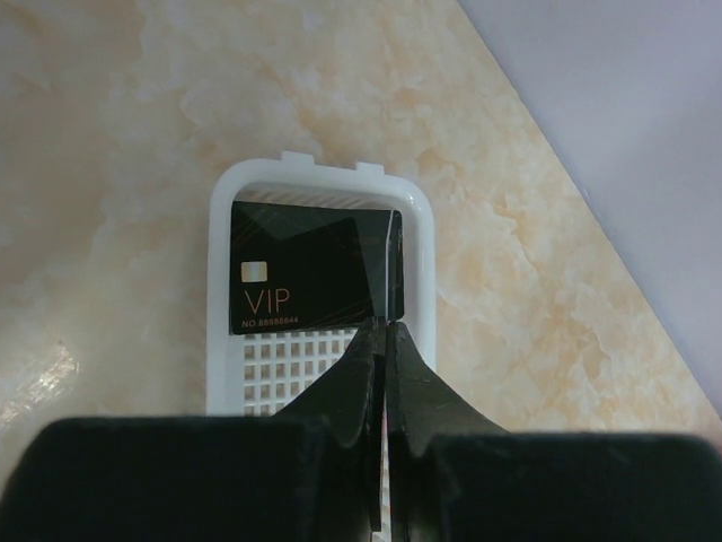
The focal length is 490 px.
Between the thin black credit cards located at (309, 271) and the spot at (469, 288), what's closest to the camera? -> The thin black credit cards located at (309, 271).
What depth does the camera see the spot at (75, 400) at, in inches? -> Approx. 8.0 inches.
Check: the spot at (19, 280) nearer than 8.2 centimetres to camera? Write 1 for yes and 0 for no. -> 0
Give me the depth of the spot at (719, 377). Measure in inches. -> Approx. 16.4 inches.
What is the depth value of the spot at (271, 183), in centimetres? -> Approx. 20.3 centimetres.
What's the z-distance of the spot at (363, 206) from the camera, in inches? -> Approx. 9.2 inches.
